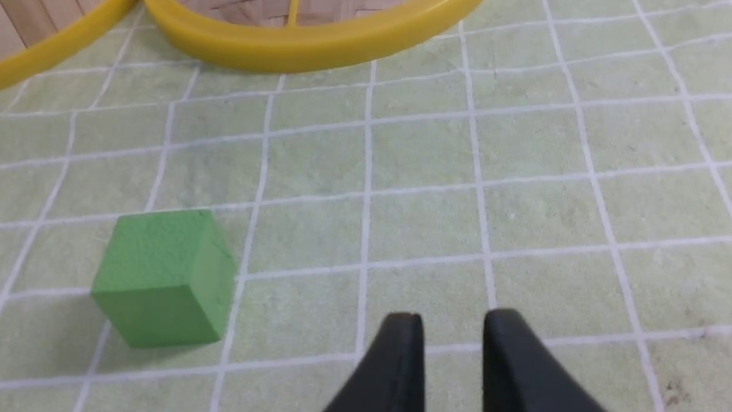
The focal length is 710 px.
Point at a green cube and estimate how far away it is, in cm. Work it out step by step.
Pixel: (161, 291)
Endpoints: (93, 284), (234, 274)
Span in the image = √((234 - 93)² + (284 - 274)²) = 141 px
Actual span ≈ 5.1 cm
Distance = focal length × actual span / span in the image = 710 × 5.1 / 141 = 25.7 cm
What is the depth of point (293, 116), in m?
0.341
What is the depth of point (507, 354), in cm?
9.7
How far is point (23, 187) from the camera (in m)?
0.331
